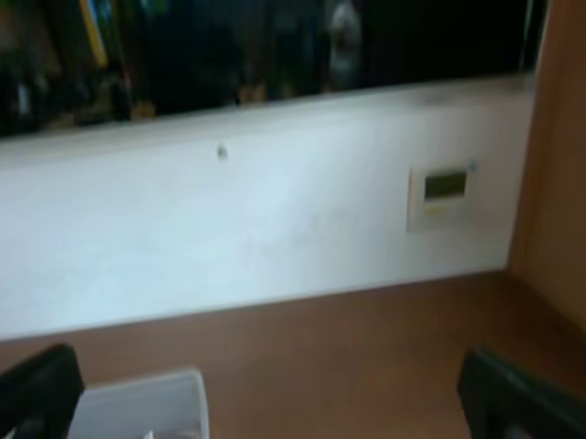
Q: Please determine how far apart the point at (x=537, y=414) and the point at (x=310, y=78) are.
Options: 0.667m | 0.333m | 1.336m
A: 0.667m
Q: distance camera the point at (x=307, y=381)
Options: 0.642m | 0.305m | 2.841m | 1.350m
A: 0.642m
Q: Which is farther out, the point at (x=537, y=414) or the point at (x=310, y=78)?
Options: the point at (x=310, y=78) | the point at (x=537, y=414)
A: the point at (x=310, y=78)
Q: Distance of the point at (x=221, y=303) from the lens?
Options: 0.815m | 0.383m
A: 0.815m
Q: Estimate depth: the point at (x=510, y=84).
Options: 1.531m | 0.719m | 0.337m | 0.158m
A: 0.719m
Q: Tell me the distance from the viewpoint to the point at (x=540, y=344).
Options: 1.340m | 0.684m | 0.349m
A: 0.684m
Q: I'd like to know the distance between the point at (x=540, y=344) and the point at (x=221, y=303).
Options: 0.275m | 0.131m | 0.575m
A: 0.575m
